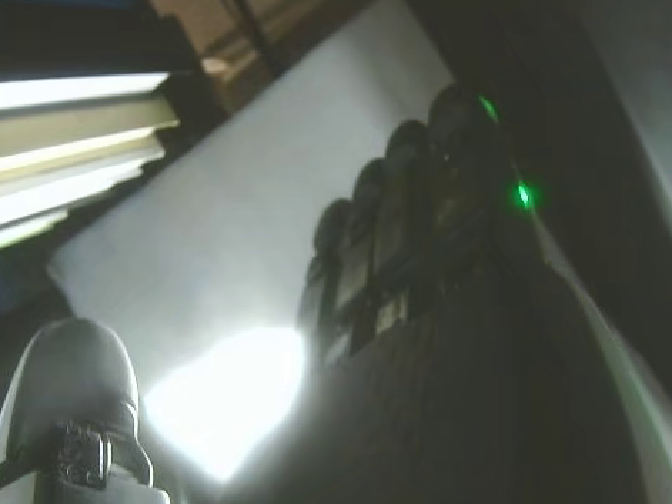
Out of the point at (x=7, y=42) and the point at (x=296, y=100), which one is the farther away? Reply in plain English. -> Comparing how far the point at (x=7, y=42) and the point at (x=296, y=100) are from the camera, the farther is the point at (x=296, y=100).
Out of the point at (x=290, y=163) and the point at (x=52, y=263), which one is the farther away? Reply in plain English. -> Comparing how far the point at (x=290, y=163) and the point at (x=52, y=263) are from the camera, the farther is the point at (x=52, y=263).
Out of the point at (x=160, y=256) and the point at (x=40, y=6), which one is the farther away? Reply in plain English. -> Comparing how far the point at (x=160, y=256) and the point at (x=40, y=6) are from the camera, the farther is the point at (x=160, y=256).
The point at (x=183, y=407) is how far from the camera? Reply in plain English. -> The estimated depth of the point at (x=183, y=407) from the camera is 60.9 centimeters.
